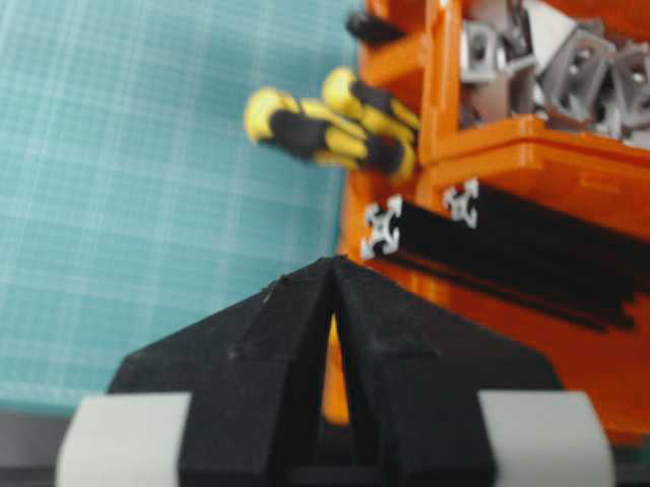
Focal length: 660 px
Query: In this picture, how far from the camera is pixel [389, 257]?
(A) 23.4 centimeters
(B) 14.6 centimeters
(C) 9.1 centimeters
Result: (A) 23.4 centimeters
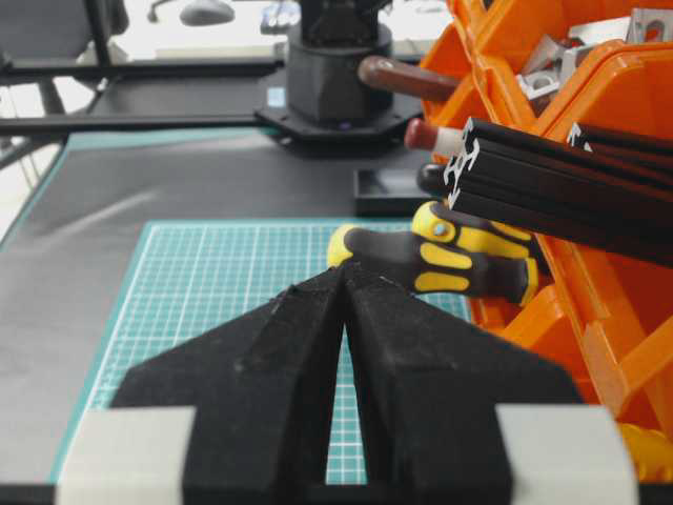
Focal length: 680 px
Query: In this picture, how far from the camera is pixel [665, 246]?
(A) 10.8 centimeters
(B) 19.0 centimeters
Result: (B) 19.0 centimeters
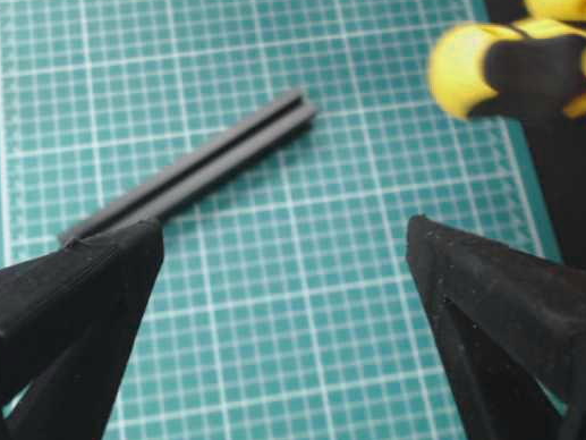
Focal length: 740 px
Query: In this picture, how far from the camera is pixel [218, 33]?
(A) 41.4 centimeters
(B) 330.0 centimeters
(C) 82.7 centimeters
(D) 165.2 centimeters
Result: (A) 41.4 centimeters
